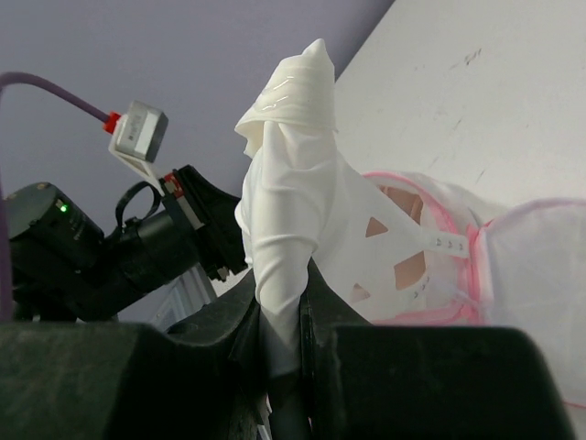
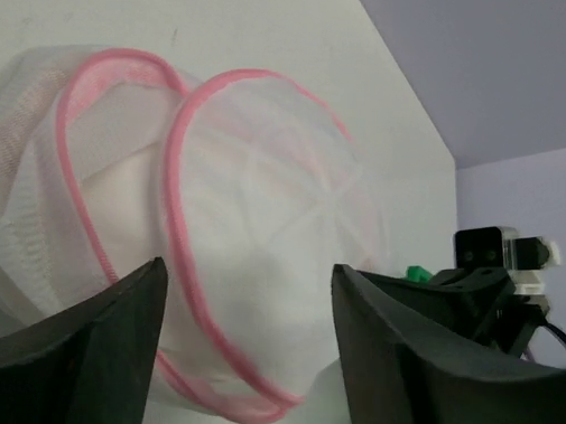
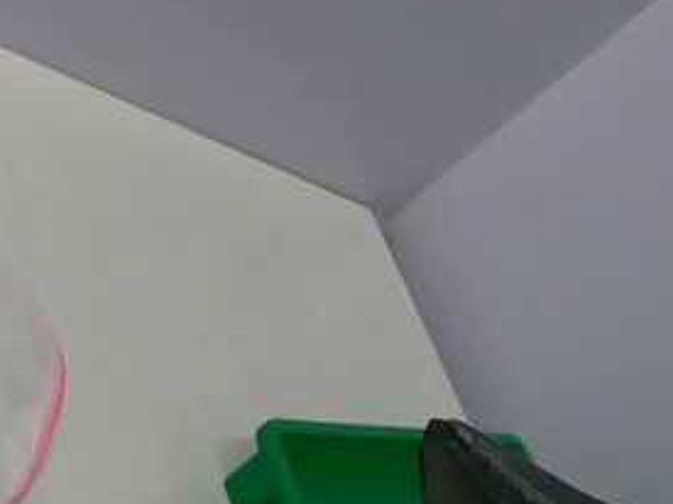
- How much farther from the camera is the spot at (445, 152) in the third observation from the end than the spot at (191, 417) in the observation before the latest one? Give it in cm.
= 16.8
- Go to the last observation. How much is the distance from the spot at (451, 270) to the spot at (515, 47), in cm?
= 25.5
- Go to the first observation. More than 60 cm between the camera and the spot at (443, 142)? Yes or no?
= no
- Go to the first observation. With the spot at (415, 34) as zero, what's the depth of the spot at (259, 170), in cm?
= -46.3
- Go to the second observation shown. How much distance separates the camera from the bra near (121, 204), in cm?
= 16.2
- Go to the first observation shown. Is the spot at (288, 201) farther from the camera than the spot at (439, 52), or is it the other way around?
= spot at (439, 52)
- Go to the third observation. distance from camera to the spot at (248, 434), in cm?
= 72.3
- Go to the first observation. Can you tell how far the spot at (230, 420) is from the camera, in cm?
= 6.8
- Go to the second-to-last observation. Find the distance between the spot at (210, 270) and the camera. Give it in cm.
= 16.7
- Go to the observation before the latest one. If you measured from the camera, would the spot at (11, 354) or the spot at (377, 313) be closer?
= spot at (11, 354)
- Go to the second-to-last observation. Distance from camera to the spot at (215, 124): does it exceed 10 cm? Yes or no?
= yes
